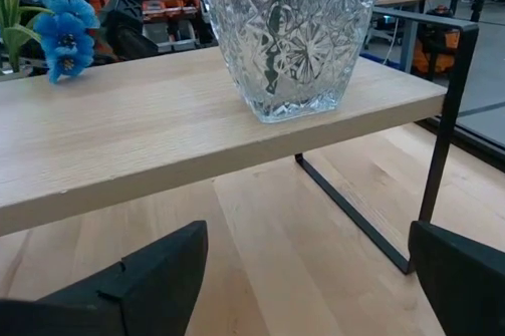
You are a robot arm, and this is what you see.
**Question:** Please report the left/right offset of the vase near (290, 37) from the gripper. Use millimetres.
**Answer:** left: 4 millimetres

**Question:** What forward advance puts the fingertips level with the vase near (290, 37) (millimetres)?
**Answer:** 47 millimetres

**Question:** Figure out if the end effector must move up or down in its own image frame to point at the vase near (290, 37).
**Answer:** up

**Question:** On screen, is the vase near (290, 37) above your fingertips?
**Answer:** yes

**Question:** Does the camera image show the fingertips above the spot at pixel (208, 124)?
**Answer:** no

